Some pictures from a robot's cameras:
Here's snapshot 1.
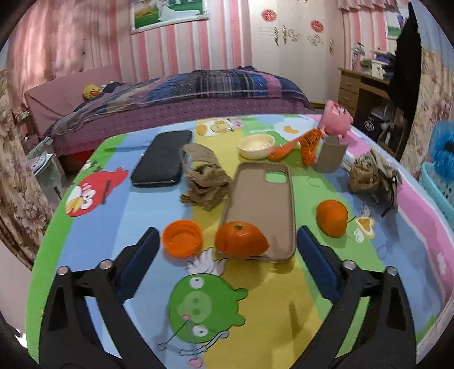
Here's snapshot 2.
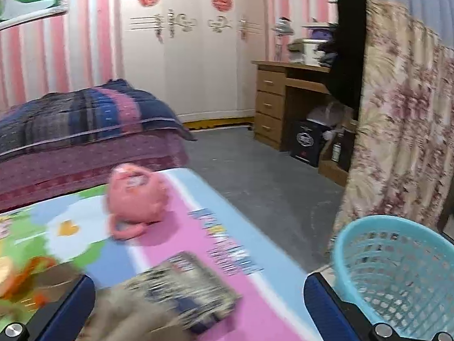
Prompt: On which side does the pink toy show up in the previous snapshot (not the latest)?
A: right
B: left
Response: A

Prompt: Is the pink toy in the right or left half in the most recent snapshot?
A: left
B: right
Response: A

